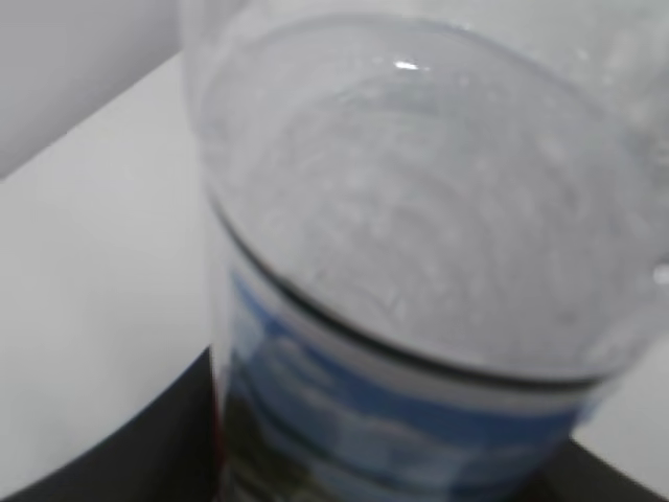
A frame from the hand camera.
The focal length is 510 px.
### Can you tell how far the spot at 162,433 is from the camera?
About 8.1 centimeters from the camera.

### the depth at the spot at 87,421?
Around 23.2 centimeters.

### The spot at 26,74 or the spot at 180,453: which one is farther away from the camera?
The farther one is the spot at 26,74.

### From the camera, how far is the spot at 76,211?
The camera is 30.3 centimeters from the spot at 76,211.

### I want to know how far the spot at 48,317 is from the camera.
About 26.7 centimeters from the camera.

